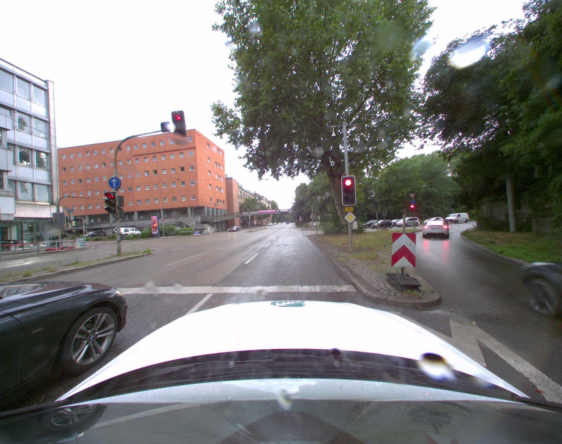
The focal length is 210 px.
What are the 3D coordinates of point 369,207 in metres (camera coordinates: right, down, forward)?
(25.83, -3.98, 64.18)

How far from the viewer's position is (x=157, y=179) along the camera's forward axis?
58.4 m

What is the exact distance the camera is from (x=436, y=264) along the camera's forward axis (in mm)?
7544

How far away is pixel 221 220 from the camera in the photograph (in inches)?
2424

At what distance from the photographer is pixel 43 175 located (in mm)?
22850

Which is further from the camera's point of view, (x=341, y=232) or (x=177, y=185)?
(x=177, y=185)

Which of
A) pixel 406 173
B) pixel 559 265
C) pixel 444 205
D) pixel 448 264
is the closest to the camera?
pixel 559 265

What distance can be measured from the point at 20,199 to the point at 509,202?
43.1 metres

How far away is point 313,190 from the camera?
5828 cm

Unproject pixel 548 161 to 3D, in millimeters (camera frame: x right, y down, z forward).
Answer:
(8202, -1814, 6550)

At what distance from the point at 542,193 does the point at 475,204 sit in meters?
8.09

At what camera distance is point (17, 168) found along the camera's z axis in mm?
20860

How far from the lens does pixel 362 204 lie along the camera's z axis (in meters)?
57.9

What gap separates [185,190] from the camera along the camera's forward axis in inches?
2241

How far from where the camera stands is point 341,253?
28.3 feet

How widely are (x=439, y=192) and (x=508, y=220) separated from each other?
47112 mm

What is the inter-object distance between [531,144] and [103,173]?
82159 millimetres

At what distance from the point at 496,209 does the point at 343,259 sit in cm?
1931

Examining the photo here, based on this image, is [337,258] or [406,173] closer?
[337,258]

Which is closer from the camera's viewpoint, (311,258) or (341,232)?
(311,258)

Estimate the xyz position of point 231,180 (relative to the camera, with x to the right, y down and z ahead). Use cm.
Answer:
(-1998, -1503, 7877)

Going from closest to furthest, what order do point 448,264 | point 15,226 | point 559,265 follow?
1. point 559,265
2. point 448,264
3. point 15,226

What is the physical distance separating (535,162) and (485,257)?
4.13 meters
